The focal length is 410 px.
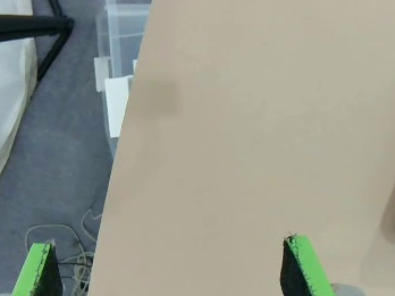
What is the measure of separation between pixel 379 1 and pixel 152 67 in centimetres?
20.0

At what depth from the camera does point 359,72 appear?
0.33 meters

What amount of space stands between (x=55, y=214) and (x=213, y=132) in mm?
1013

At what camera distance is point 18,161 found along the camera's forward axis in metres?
1.16

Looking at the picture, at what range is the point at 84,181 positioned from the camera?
1.19 meters

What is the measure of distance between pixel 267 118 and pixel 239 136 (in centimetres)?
2.8

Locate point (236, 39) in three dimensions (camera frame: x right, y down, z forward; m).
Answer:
(0.031, -0.086, 0.316)

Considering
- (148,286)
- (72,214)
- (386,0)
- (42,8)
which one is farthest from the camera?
(72,214)

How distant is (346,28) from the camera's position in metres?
0.32

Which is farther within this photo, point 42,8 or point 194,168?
point 42,8

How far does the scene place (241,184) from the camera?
35.3 cm

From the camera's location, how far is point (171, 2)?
30.4cm

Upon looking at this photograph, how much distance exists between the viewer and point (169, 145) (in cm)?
33.9

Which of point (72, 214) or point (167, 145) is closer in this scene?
point (167, 145)

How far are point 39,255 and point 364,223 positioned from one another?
1.089ft

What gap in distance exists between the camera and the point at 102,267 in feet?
1.22

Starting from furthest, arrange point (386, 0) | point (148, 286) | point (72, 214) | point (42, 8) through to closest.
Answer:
point (72, 214)
point (42, 8)
point (148, 286)
point (386, 0)

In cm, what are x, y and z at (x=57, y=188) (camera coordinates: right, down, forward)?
(-42.3, 12.5, 119.3)

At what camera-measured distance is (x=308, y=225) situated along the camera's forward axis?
1.215 ft

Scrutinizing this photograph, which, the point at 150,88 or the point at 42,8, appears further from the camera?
the point at 42,8

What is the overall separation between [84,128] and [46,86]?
16.4 cm

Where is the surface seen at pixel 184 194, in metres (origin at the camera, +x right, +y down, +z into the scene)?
(-0.011, 0.040, 0.353)

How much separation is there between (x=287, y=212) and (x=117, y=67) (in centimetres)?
70.9
